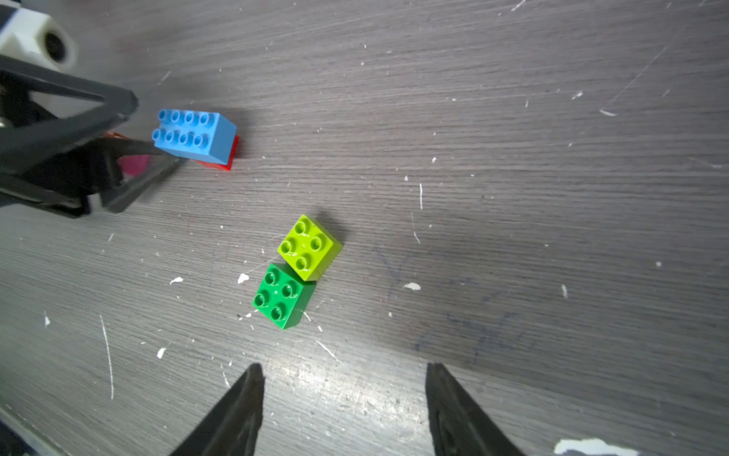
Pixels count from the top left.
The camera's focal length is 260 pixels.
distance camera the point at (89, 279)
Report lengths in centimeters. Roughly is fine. The camera is 28 centimeters from the point at (89, 279).
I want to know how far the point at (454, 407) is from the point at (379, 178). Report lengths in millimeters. The distance is about 139 millimeters.
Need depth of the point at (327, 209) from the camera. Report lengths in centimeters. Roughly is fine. Roughly 19 centimeters from the viewpoint.
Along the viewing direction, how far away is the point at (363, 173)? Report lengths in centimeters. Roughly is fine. 19 centimeters.
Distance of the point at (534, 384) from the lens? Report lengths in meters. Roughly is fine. That's 0.14 meters.
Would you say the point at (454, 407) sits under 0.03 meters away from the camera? no
